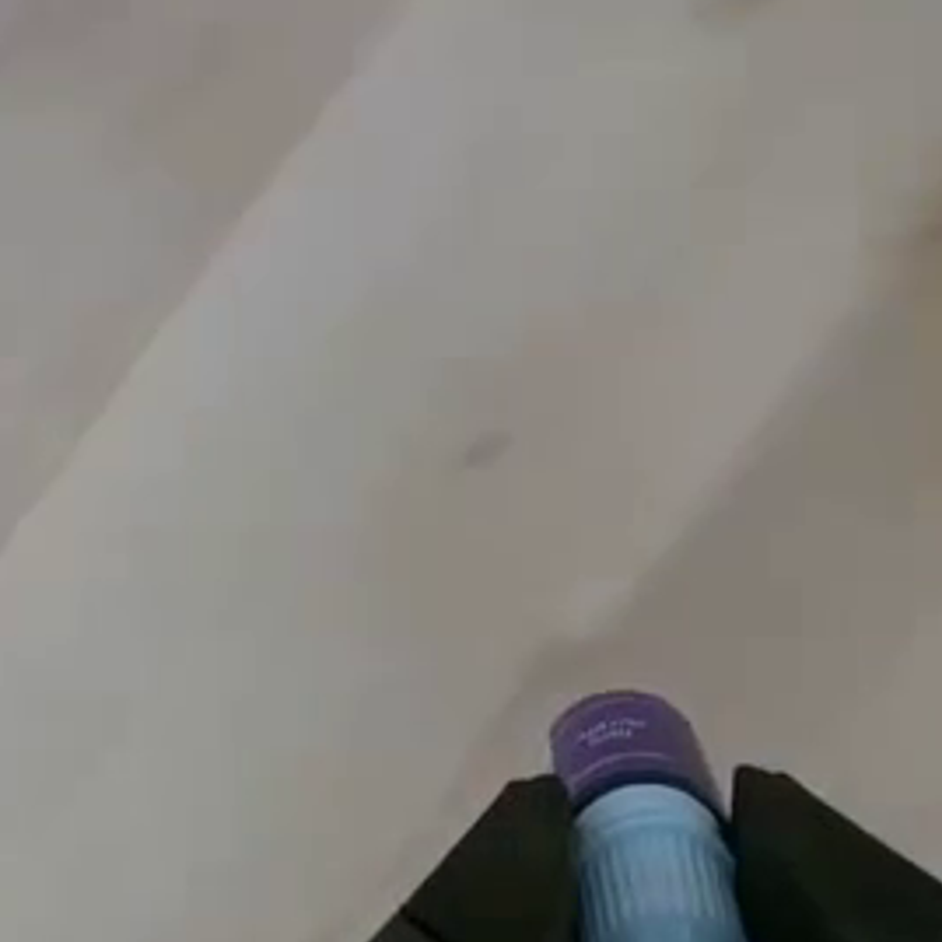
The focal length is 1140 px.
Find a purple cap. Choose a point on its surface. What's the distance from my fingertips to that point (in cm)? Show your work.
Where the fingertips would meet: at (636, 806), depth ≈ 11.0 cm
Purple cap: at (618, 744), depth ≈ 10.4 cm
Forward = object depth − fingertip depth = 10.4 − 11.0 = -0.6 cm
Right of the fingertips ≈ -0.2 cm
Down from the fingertips ≈ -0.7 cm
Distance = √(forward² + right² + down²) = √((-0.6)² + (-0.2)² + (-0.7)²) = 0.9 cm
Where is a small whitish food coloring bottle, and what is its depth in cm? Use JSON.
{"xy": [635, 884], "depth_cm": 8.7}
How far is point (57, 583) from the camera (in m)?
0.196
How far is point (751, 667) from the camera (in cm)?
20.7
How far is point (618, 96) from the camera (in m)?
0.186
